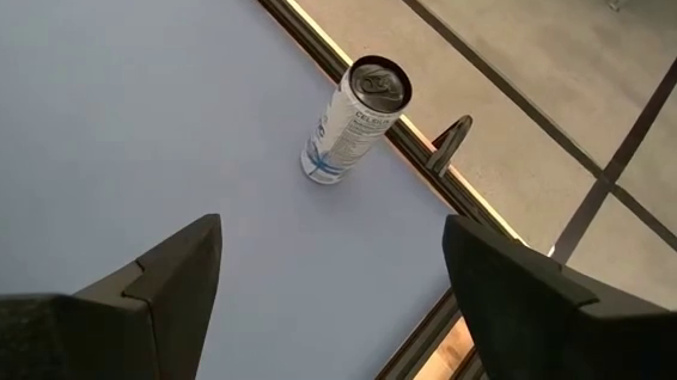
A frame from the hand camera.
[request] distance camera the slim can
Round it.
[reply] Roughly 32 cm
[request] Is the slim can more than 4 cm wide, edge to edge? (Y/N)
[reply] Y
